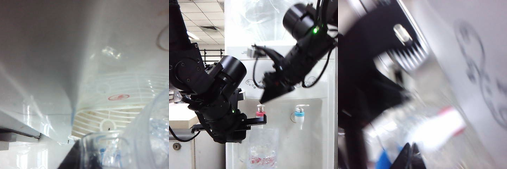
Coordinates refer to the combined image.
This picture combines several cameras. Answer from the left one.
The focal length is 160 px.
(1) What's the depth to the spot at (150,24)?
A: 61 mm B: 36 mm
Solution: A: 61 mm
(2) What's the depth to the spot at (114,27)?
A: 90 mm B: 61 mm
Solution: B: 61 mm
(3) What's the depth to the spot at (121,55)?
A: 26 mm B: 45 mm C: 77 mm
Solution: C: 77 mm
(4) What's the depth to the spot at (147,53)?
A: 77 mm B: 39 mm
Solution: A: 77 mm
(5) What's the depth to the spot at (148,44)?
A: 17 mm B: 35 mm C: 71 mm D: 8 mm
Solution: C: 71 mm
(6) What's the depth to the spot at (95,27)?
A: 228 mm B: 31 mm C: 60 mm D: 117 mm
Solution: C: 60 mm
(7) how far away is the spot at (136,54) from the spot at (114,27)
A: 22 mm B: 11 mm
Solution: A: 22 mm
